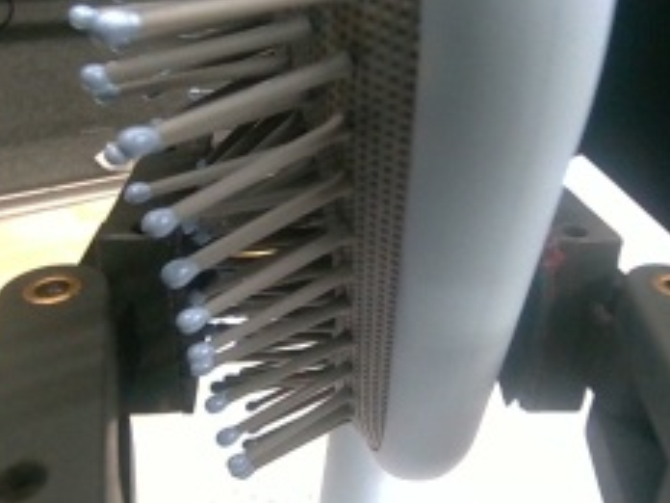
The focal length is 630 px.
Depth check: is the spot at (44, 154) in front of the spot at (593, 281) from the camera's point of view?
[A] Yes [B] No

B

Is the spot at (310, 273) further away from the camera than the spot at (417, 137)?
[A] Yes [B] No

A

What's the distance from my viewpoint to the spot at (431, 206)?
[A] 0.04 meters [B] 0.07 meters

B

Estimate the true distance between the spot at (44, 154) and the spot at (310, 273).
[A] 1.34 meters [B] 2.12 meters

A

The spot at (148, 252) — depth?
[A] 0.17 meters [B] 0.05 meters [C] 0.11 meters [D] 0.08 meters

D

